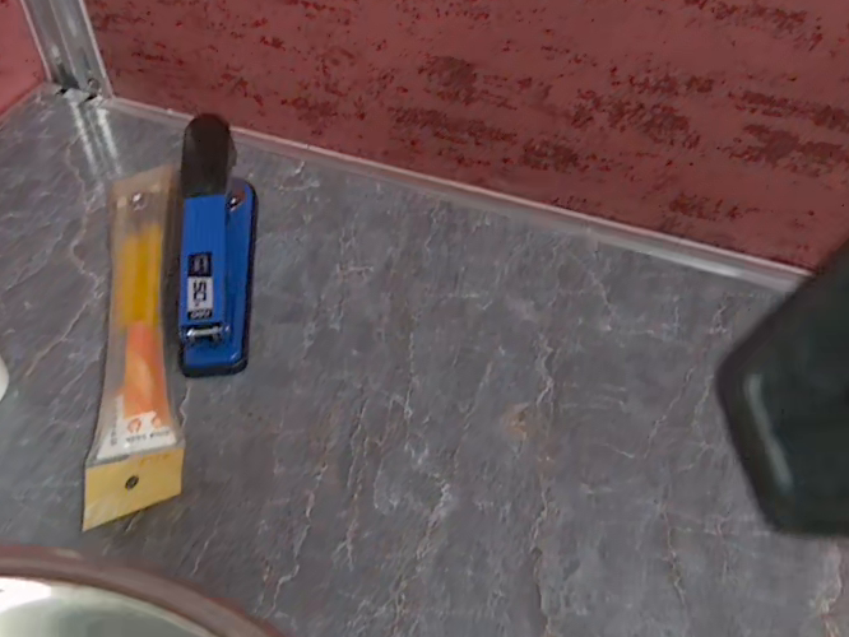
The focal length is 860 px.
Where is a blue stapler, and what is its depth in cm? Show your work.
Pixel: (218, 204)
Edge pixels: (212, 374), (220, 117)
Size in the image = √((220 − 212)² + (374 − 117)²) = 257 px
Physical size ≈ 15.0 cm
Distance from the camera = focal length × physical size / size in the image = 860 × 15.0 / 257 = 50.2 cm
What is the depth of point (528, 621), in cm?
36.8
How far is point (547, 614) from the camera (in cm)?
36.9
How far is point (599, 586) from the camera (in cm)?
37.4
